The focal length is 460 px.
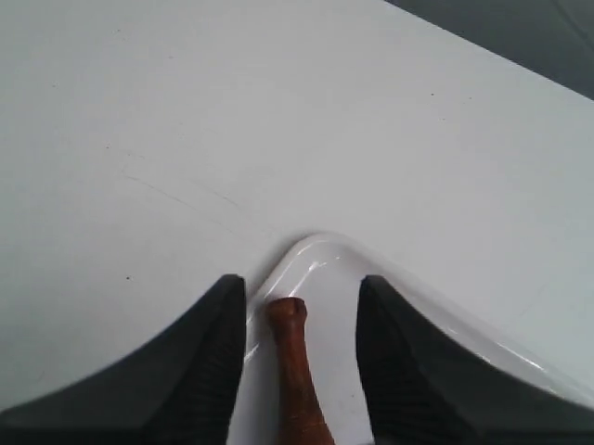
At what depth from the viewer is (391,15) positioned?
1.297 feet

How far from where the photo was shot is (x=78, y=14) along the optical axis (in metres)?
0.39

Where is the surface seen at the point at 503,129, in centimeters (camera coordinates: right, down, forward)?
(15.6, -5.6, 34.7)

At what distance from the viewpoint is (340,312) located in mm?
281

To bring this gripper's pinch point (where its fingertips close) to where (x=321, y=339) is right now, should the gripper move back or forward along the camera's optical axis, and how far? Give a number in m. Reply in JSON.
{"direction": "forward", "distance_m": 0.154}

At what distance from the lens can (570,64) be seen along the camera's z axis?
43.2cm

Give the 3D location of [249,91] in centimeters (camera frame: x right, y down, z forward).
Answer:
(-3.7, -8.8, 35.6)

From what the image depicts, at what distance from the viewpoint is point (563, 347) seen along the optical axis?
0.28m

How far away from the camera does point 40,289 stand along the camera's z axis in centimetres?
28.4

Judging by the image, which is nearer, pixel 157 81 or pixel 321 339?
pixel 321 339

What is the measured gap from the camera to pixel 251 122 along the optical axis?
1.128ft

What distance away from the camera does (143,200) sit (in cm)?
31.3

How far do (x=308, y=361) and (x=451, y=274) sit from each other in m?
0.11

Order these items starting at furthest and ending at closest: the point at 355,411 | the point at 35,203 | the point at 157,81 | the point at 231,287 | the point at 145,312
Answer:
the point at 157,81
the point at 35,203
the point at 145,312
the point at 355,411
the point at 231,287

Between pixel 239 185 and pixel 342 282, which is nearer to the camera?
pixel 342 282

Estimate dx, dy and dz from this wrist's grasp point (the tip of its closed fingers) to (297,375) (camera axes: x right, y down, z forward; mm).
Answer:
(-1, 60, 129)

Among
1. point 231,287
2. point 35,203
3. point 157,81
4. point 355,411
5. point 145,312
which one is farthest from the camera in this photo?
point 157,81

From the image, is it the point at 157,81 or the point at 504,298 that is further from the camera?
the point at 157,81

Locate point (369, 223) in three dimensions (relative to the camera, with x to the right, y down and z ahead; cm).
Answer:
(5.0, 1.4, 31.0)

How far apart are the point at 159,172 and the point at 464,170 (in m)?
0.22

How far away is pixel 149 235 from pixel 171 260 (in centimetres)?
2.3

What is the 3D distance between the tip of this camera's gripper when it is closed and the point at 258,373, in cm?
16.0

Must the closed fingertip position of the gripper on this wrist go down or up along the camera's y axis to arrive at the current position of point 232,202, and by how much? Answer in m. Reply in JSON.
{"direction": "up", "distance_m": 0.035}

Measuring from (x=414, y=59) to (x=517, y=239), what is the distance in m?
0.16

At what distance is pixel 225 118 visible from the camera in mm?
345

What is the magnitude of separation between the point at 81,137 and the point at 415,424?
12.97 inches

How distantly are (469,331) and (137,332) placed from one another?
198 millimetres
